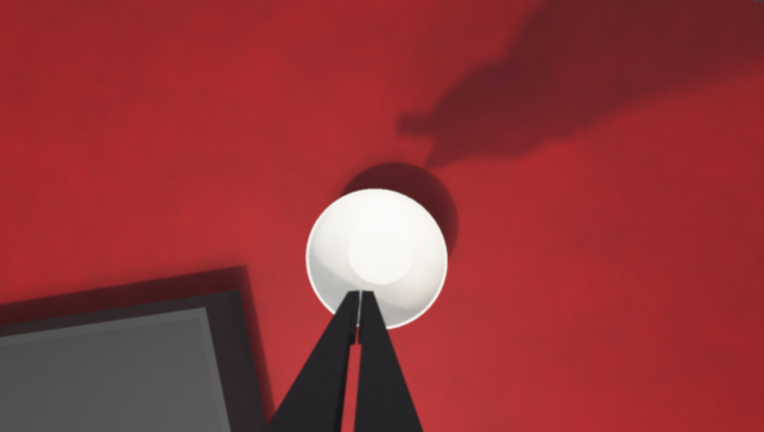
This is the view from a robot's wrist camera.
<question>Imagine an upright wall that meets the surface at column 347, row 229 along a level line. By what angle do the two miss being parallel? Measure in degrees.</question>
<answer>46</answer>
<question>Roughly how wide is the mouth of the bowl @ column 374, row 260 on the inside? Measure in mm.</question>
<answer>102</answer>
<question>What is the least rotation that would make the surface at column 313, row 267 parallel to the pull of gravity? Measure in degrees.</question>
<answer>17</answer>
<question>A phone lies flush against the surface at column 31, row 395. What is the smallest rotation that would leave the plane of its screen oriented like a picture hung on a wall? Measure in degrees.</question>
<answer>90</answer>
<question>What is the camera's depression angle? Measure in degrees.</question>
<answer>83</answer>
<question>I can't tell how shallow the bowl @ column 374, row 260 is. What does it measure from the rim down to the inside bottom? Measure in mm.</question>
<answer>35</answer>
